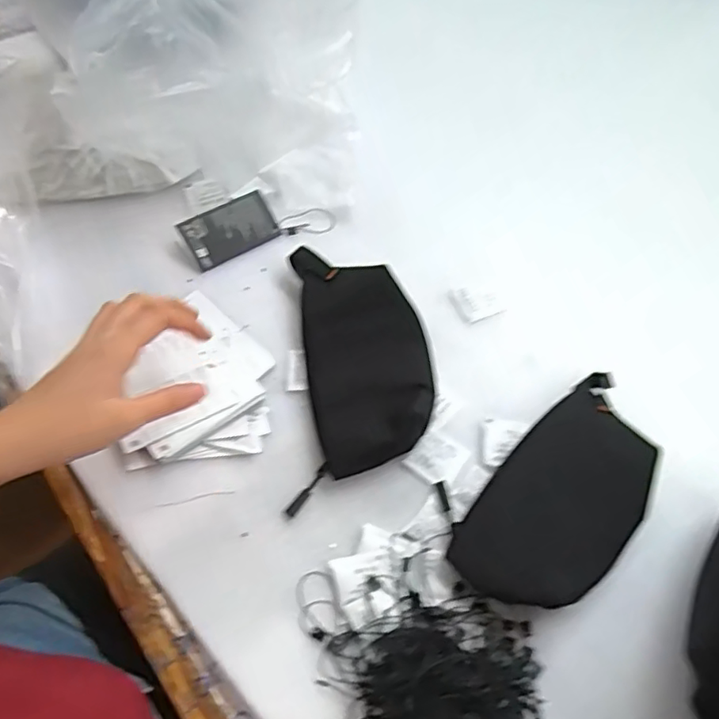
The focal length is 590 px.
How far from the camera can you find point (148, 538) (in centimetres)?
42.5

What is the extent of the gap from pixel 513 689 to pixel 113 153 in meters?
0.56

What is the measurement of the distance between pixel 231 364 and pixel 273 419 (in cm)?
6.0

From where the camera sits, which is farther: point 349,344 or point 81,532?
point 349,344

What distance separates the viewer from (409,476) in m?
0.46

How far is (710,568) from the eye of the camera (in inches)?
15.96

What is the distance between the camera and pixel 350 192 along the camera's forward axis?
0.61 m

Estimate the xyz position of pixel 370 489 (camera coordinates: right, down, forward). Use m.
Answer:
(0.008, 0.100, 0.452)

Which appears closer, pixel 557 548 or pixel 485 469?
pixel 557 548

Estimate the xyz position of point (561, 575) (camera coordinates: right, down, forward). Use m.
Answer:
(0.140, 0.150, 0.411)

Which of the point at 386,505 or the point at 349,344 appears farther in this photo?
the point at 349,344

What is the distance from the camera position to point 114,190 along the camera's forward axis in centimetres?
60.0

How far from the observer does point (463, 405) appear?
1.654 ft

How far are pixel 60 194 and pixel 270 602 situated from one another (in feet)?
1.45

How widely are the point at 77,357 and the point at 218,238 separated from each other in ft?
0.76

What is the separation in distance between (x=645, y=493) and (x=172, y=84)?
0.51 meters

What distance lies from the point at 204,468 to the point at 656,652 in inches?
13.83

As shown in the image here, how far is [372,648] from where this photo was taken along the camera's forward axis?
1.277ft

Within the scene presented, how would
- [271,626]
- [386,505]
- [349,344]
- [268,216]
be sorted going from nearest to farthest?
1. [271,626]
2. [386,505]
3. [349,344]
4. [268,216]

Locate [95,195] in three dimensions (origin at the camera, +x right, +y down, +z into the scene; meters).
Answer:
(-0.268, -0.166, 0.600)

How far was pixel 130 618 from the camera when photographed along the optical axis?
403 millimetres

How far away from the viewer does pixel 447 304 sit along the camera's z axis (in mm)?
555

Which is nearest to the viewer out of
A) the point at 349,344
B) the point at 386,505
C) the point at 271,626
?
the point at 271,626
